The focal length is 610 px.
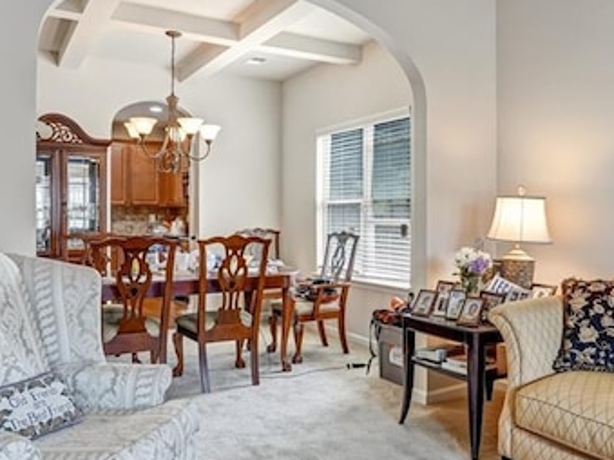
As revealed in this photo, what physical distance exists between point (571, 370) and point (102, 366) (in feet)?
6.41

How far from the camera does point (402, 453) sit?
2.97m

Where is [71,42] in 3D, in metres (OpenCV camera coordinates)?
(-1.86, -1.52, 5.21)

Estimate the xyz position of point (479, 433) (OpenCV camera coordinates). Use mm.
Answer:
(842, 994, 2881)

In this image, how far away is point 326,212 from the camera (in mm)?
6375

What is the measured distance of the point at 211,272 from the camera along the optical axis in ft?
14.8

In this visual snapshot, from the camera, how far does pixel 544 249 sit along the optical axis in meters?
3.61

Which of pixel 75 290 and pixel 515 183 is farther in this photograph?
pixel 515 183

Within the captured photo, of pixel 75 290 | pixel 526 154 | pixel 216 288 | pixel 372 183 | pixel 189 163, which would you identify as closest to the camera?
pixel 75 290

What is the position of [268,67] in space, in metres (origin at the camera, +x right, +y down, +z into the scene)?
(-0.37, -1.70, 6.47)

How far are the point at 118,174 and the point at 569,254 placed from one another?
5256mm

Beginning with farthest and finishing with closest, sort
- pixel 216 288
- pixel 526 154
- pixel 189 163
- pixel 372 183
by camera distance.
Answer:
pixel 189 163 > pixel 372 183 > pixel 216 288 > pixel 526 154

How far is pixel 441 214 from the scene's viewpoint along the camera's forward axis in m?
3.80

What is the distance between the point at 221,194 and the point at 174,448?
15.9ft

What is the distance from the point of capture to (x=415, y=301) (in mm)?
3420

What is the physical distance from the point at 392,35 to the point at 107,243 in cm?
213

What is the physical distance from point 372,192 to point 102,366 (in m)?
3.54

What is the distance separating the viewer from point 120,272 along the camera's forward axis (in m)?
3.97

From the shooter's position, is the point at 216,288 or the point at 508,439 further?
the point at 216,288

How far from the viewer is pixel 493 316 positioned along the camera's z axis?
265 centimetres

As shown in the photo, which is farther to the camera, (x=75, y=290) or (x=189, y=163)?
(x=189, y=163)

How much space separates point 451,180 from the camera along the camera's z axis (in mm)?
3820

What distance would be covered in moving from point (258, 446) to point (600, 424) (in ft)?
5.68
